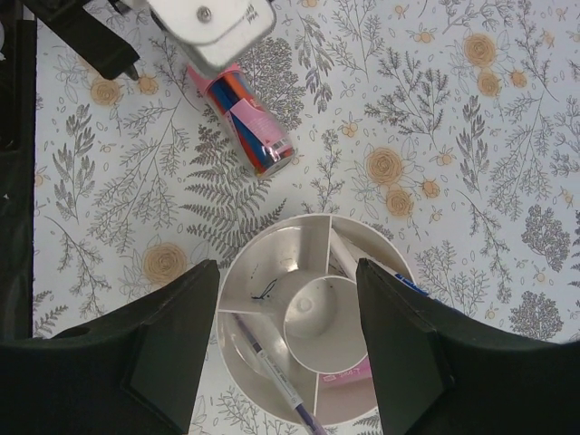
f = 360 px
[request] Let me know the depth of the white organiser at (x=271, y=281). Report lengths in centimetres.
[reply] 31.3
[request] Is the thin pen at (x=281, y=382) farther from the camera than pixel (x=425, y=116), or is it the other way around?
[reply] pixel (x=425, y=116)
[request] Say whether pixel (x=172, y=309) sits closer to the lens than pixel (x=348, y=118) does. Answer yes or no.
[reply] Yes.
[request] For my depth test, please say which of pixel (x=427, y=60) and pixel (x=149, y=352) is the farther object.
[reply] pixel (x=427, y=60)
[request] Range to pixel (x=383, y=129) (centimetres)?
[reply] 37.3
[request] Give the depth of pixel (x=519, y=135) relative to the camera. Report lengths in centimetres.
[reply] 39.5
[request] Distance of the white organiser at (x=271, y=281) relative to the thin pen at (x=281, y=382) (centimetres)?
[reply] 8.8
